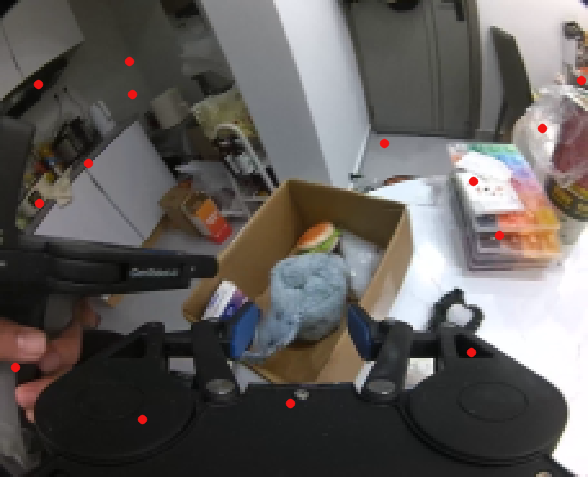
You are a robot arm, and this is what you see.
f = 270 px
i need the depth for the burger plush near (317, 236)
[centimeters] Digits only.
32.3
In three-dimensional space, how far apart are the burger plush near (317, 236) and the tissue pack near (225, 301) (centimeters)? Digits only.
13.0
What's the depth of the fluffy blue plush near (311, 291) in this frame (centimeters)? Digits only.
25.9
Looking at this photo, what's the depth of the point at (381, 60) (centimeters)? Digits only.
139.2
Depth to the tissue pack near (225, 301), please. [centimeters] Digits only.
26.2
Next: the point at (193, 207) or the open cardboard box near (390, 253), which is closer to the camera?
open cardboard box near (390, 253)
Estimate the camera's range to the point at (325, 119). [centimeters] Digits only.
101.9
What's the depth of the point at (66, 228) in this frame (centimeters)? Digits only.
107.7
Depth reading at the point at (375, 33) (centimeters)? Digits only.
124.4
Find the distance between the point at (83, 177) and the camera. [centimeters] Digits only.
113.9
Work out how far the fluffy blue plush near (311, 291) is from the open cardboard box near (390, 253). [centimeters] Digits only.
8.1
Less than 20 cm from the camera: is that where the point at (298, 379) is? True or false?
False
